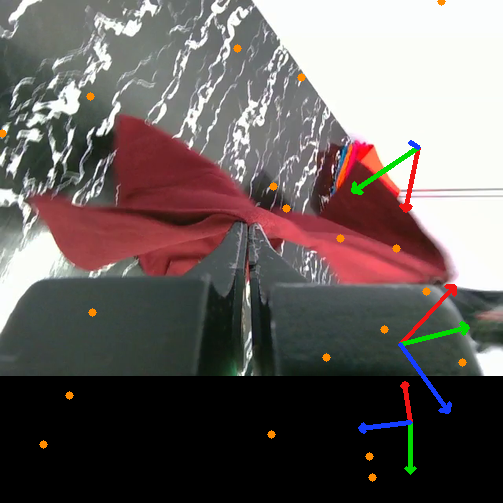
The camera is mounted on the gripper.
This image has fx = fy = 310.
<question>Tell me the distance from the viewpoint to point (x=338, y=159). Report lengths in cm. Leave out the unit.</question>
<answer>86.1</answer>
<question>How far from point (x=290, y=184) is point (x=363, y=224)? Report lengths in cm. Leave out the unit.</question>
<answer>45.8</answer>
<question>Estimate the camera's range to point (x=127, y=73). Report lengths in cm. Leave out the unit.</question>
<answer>43.7</answer>
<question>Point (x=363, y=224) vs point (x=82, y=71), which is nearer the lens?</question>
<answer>point (x=363, y=224)</answer>
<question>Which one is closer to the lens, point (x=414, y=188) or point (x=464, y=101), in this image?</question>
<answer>point (x=464, y=101)</answer>
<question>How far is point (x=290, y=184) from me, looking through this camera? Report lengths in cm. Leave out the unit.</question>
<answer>70.4</answer>
